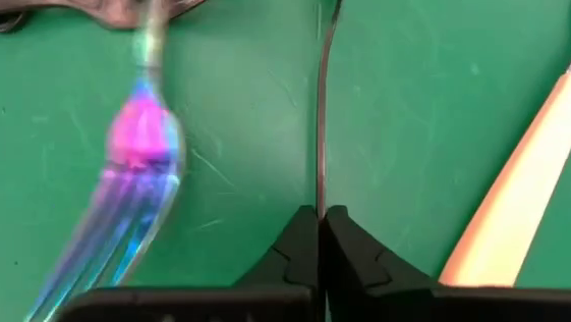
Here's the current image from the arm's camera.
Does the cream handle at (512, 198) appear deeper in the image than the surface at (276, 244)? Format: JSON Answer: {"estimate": true}
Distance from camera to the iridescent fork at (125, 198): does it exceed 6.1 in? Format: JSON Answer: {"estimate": false}
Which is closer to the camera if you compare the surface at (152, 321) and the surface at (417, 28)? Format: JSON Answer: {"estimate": "surface at (152, 321)"}
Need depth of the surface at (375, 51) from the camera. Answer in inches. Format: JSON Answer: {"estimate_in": 4.5}
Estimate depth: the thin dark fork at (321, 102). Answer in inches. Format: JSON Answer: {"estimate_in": 4.3}
